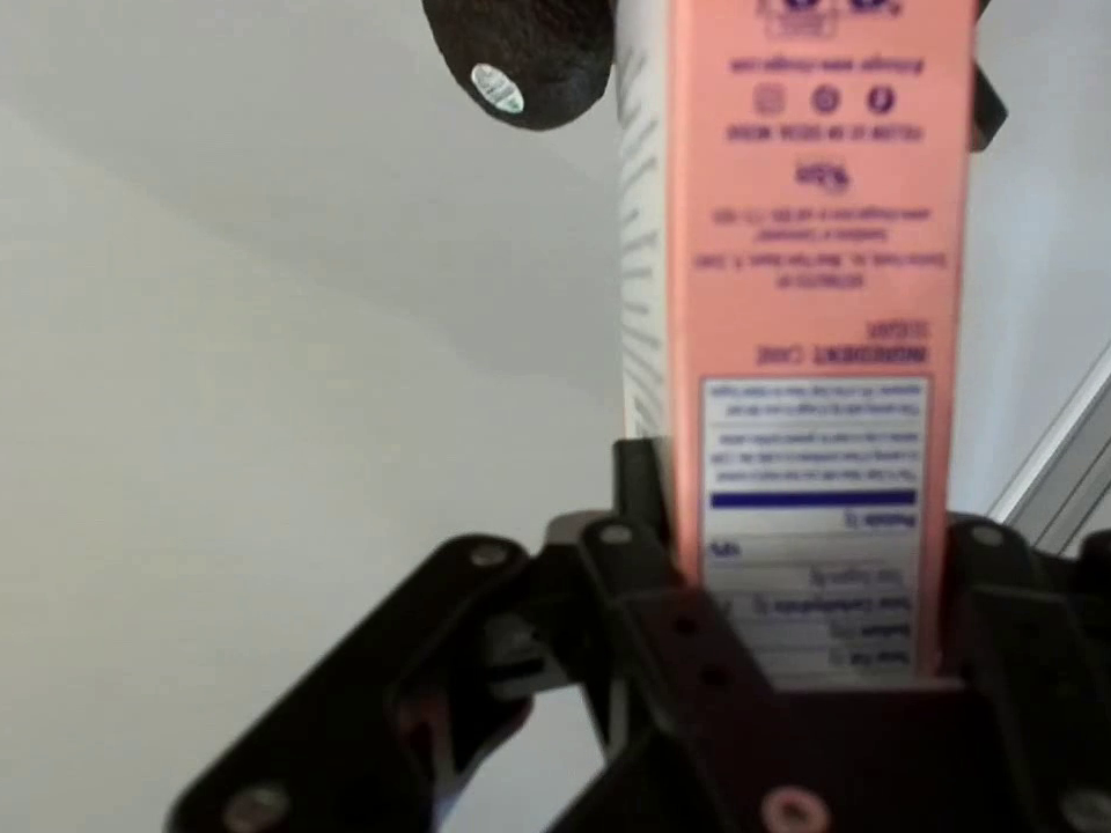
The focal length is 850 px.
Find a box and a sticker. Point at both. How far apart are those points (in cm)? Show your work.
Box: pixel (794, 100), depth ≈ 10.7 cm
Sticker: pixel (495, 85), depth ≈ 34.0 cm
Gap in the image plane ≈ 11.3 cm
Depth gap = 34.0 - 10.7 = 23.3 cm
Straight-line distance = √(gap in the image plane² + depth gap²) = √(11.3² + 23.3²) = 25.9 cm
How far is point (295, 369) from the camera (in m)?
0.63
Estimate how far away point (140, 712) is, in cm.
70.5
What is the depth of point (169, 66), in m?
0.50
